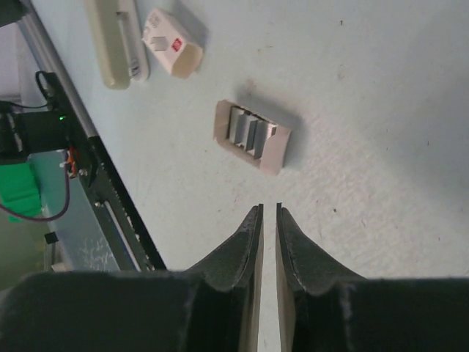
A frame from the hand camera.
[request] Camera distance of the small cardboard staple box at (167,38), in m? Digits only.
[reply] 0.239
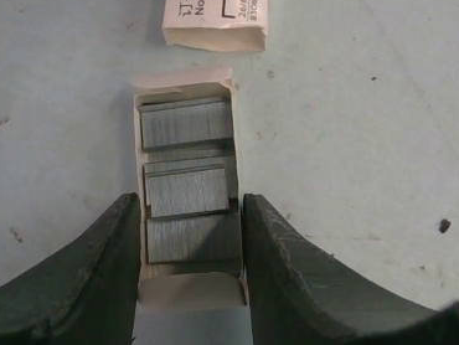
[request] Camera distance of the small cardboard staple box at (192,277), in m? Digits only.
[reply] 0.145
